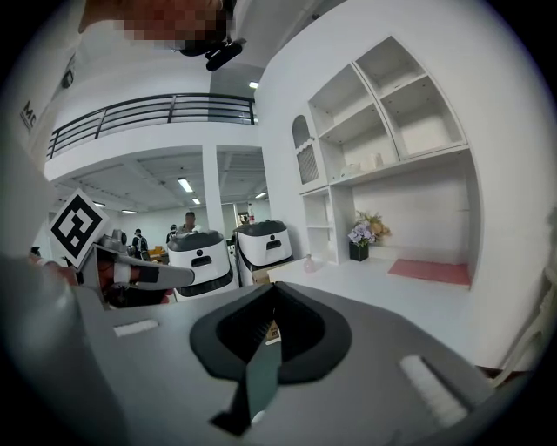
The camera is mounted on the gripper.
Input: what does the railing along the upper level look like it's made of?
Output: Dark painted metal
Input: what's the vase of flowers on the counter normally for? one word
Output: Decoration
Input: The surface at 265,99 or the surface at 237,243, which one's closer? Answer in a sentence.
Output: In this photo, of the surface at 237,243 and the surface at 265,99, the one closer to the camera is the surface at 237,243.
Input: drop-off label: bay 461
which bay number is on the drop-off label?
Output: The drop-off label says bay 461.
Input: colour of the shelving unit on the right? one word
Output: White
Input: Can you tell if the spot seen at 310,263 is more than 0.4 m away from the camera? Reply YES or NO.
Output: YES
